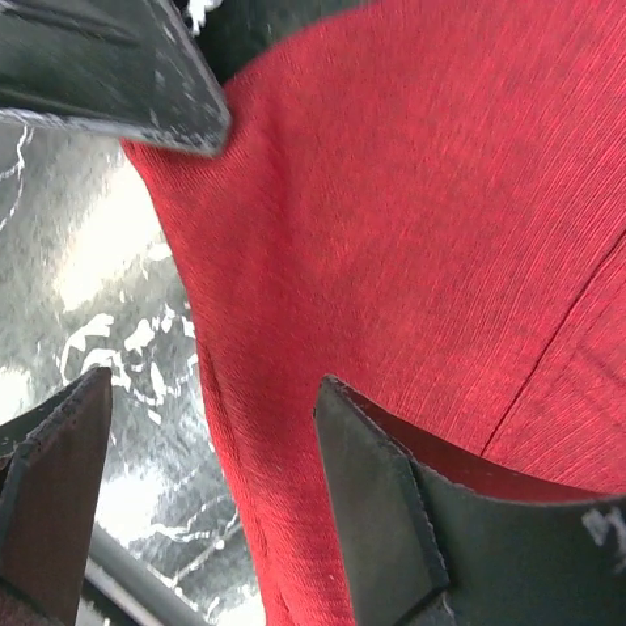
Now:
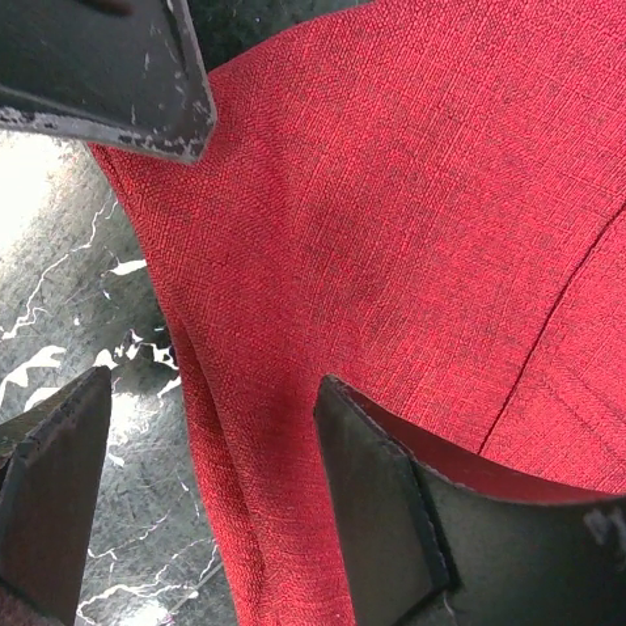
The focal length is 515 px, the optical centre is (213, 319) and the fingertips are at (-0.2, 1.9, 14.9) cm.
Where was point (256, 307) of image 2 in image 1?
[257, 287]
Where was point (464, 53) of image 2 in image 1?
[459, 44]
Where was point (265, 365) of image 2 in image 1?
[267, 341]
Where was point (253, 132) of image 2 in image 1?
[257, 128]
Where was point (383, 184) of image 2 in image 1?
[381, 174]
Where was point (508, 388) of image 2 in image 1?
[521, 380]
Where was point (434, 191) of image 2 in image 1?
[434, 180]
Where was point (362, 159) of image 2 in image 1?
[360, 151]
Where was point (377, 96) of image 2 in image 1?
[374, 91]
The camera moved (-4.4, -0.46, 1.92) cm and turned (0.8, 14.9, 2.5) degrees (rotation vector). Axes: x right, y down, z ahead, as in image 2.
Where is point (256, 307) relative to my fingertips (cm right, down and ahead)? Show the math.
In image 1: (257, 287)
Lens distortion: small
Without the rotation = (257, 287) rotated by (-0.8, -14.9, -2.5) degrees = (121, 295)
Shift in x = 121 − 256 = -135 px
Pixels from centre = 121 − 213 = -92 px
Depth = (focal length × move right − pixels from centre × move ahead) / shift = (515 × (-4.4) − (-92) × 1.92) / (-135) = (-2266 − (-176.64)) / (-135) = -2089.36 / (-135) = 15.5 cm
Right of the camera = (x − centre x) × depth / focal length = (256 − 213) × 15.5 / 515 = 1.3 cm
Down from the camera = (y − centre y) × depth / focal length = (307 − 319) × 15.5 / 515 = -0.4 cm
Offset = (right, down, depth) − fingertips = (1.3, -0.4, 15.5) − (-0.2, 1.9, 14.9) = (1.5, -2.3, 0.6) cm
Is that point where the fingertips would close? no
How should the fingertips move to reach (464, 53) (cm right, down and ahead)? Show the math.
In image 1: (459, 44)
Lens distortion: small
Without the rotation = (459, 44) rotated by (-0.8, -14.9, -2.5) degrees = (298, 68)
Shift in x = 298 − 464 = -166 px
Pixels from centre = 298 − 213 = 85 px
Depth = (focal length × move right − pixels from centre × move ahead) / shift = (515 × (-4.4) − 85 × 1.92) / (-166) = (-2266 − 163.2) / (-166) = -2429.2 / (-166) = 14.6 cm
Right of the camera ≈ 7.2 cm
Down from the camera ≈ -7.7 cm
Offset = (right, down, depth) − fingertips = (7.2, -7.7, 14.6) − (-0.2, 1.9, 14.9) = (7.4, -9.6, -0.3) cm
Is that point where the fingertips would close? no
